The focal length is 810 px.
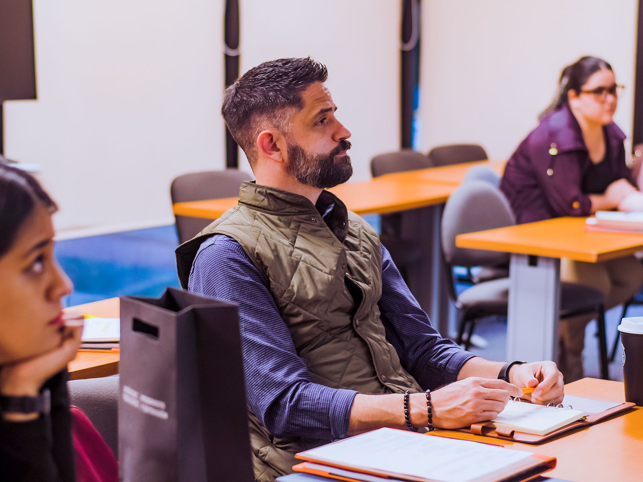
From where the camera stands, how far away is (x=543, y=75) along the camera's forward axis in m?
6.48

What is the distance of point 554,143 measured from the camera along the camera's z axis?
356 centimetres

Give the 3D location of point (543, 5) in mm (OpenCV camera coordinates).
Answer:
(1764, -1873, 6409)

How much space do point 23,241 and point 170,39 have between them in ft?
16.3

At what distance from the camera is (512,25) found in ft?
21.7

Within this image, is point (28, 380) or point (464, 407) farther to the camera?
point (464, 407)

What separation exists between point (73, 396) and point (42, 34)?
368 centimetres

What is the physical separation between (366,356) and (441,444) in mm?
475

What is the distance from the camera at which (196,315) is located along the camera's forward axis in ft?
3.50

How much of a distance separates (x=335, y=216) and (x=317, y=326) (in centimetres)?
28

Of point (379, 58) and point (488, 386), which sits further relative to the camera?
point (379, 58)

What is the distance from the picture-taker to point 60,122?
492 cm

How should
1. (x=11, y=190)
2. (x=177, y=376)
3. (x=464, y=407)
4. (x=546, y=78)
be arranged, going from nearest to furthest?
(x=11, y=190)
(x=177, y=376)
(x=464, y=407)
(x=546, y=78)

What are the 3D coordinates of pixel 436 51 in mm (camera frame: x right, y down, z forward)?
(1028, -1695, 7187)

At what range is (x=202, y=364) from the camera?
1073 millimetres

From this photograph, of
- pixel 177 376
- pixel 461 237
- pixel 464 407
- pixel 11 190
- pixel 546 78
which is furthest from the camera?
pixel 546 78

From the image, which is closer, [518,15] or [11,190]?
[11,190]

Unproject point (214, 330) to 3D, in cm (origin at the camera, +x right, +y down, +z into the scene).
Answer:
(-14, 12, 106)

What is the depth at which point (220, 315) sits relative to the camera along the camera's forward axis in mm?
1055

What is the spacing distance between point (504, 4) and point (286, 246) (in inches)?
221

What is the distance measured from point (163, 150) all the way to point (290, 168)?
160 inches

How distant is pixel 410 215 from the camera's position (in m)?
4.31

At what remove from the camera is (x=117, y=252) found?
5606 mm
